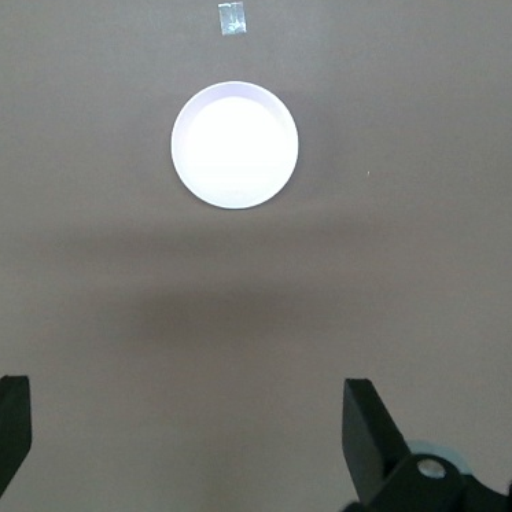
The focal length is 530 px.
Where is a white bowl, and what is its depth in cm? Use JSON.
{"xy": [235, 133], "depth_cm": 53.3}
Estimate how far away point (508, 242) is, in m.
0.556
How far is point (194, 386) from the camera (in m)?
0.577
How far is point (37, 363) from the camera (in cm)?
57.3
